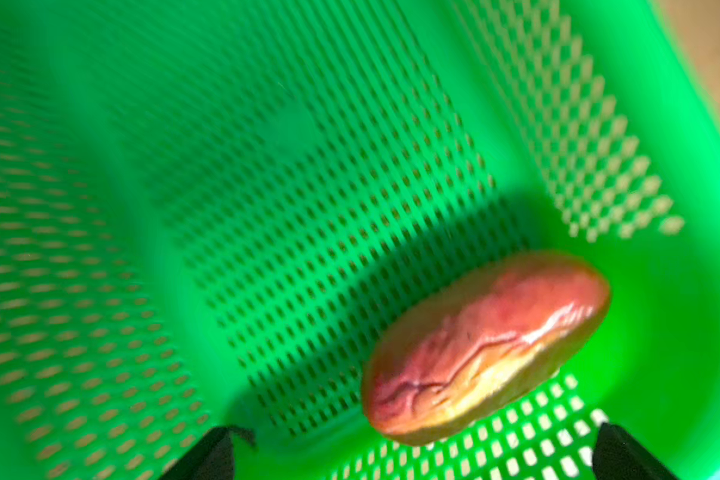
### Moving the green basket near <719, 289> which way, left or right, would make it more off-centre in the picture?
right

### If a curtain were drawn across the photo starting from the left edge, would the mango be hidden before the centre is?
no

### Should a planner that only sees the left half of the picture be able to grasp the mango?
no

